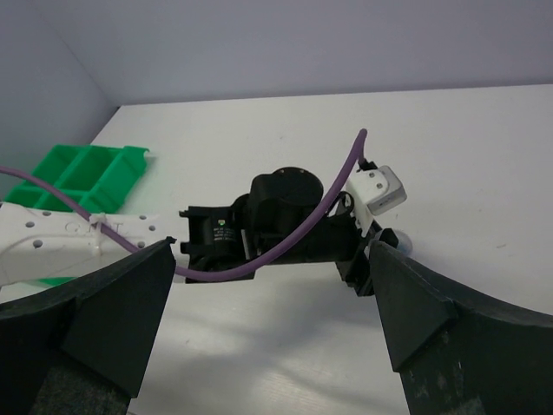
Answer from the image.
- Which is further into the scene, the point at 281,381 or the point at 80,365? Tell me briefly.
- It would be the point at 281,381.
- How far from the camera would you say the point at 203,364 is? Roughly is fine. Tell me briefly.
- The depth is 489 mm.
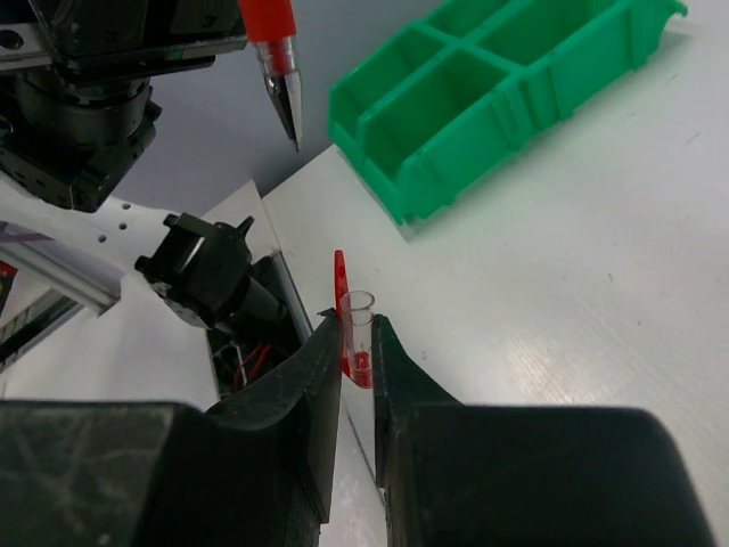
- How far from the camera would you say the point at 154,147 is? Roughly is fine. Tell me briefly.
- The depth is 616 mm.
